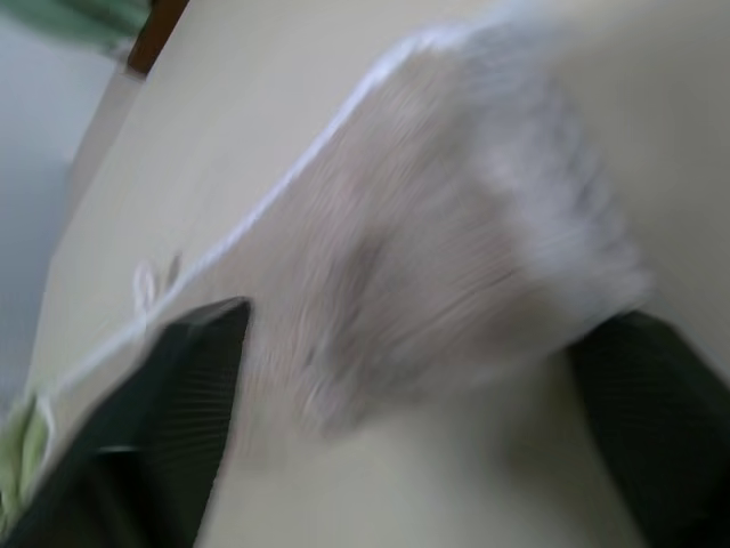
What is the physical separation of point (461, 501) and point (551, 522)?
0.064 feet

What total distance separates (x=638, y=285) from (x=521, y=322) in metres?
0.020

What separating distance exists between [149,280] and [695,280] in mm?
282

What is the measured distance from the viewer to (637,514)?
70 mm

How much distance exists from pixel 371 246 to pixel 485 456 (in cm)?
5.0

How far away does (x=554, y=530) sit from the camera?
3.23 inches

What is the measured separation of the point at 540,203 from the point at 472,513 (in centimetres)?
6.5

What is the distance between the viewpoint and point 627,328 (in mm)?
70

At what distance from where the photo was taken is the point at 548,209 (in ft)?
0.260

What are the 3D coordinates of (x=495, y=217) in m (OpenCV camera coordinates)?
(0.025, -0.010, 0.082)

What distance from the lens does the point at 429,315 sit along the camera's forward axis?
0.089 meters

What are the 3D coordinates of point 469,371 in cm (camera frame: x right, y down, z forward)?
(2.1, 1.9, 8.8)

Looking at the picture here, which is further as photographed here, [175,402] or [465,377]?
[465,377]

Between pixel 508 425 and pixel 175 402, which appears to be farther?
pixel 508 425

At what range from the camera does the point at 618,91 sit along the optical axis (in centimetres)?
8.7

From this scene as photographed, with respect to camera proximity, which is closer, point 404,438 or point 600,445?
point 600,445

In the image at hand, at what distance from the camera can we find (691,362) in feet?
0.215

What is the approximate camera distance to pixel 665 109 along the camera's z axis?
8.3 cm

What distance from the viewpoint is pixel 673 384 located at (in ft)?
0.213

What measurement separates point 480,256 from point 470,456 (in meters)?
0.044

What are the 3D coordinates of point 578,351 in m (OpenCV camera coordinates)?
(0.038, 0.013, 0.077)
